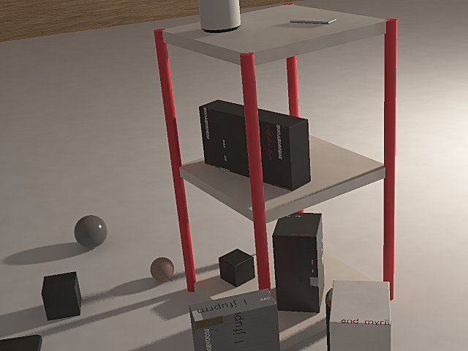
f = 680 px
[request] depth from camera for the box at (275, 143)
[reply] about 88.8 cm
[request] Kindly provide the distance between the cube at (61, 295) and pixel (65, 250).
[reply] about 22.8 cm
[request] Is the ball at (161, 269) nearer to the point the photo was taken from than pixel (396, 329)?
[reply] no
[request] Is the cube at (61, 295) nearer to the camera than pixel (227, 322), or the other way round?
[reply] pixel (227, 322)
[request] distance from the ball at (161, 269) to the box at (275, 143)?
[reply] about 34.2 cm
